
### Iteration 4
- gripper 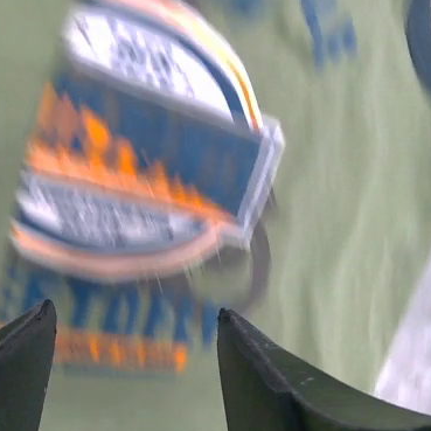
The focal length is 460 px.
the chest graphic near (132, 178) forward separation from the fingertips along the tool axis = 3.6 inches.

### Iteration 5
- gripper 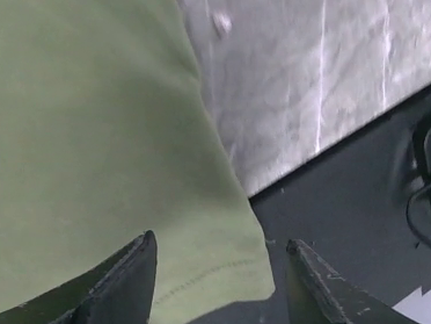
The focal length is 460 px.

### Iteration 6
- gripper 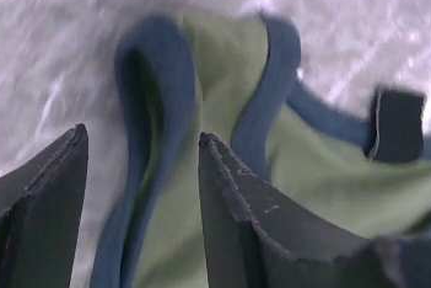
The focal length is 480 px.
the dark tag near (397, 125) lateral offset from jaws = Right 5.1 inches.
